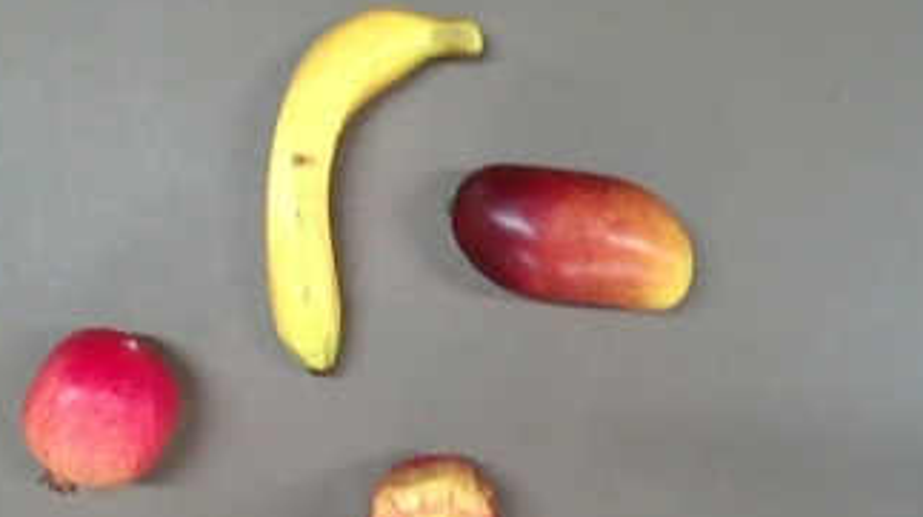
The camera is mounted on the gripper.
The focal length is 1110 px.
If you average the pixel positions of the banana and the red fruit seen at (101, 401), is the result to the right or left of the banana?
=> left
Swiping on a touchscreen showing this image from the red fruit seen at (101, 401) straight over to the banana, would the swipe go left or right?
=> right
